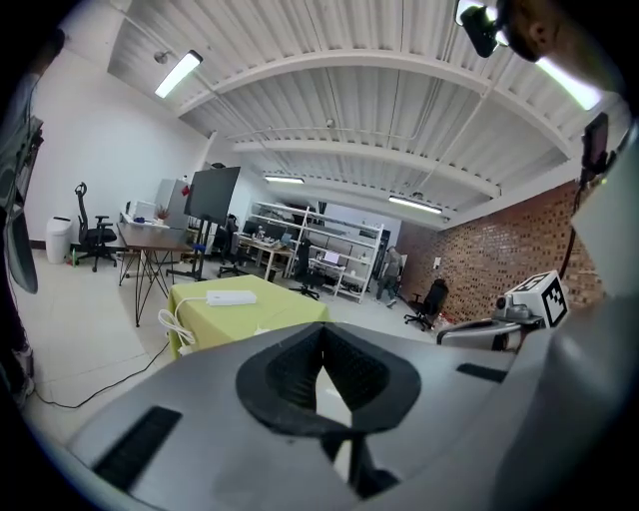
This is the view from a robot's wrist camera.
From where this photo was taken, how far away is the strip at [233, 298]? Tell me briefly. Roughly 58 cm from the viewpoint.
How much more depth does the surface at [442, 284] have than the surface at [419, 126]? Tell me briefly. 153 cm behind.
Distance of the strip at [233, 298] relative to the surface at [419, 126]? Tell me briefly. About 255 cm.
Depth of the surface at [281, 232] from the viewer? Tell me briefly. Looks like 374 cm.
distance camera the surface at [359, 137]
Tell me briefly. Estimated at 201 cm.
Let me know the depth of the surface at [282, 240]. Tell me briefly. It's 345 cm away.
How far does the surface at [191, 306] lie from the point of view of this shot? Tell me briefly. The depth is 46 cm.
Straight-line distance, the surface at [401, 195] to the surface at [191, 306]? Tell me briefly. Approximately 431 cm.
